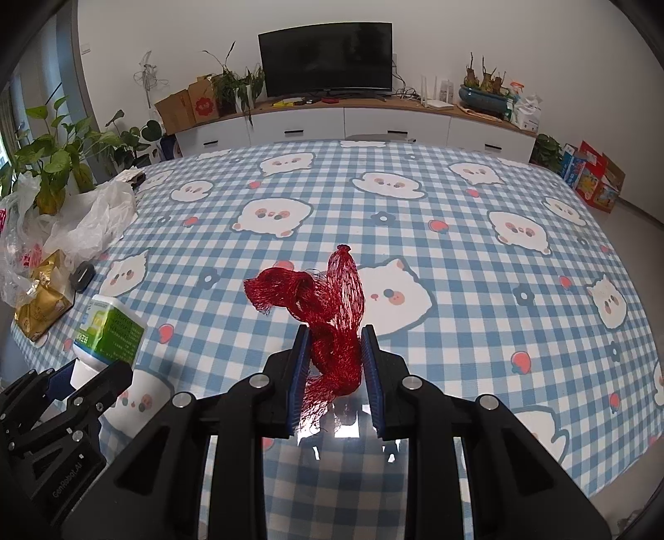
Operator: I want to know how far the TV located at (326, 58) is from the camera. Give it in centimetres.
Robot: 103.6 centimetres
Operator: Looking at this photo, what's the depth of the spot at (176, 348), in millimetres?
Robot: 202 millimetres
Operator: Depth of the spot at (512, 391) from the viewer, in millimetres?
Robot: 161 millimetres
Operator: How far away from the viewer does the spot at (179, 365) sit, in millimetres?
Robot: 191 millimetres
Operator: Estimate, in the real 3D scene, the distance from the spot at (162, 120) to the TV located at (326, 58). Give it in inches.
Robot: 42.2 inches
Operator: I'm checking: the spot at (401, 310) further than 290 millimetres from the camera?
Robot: Nope
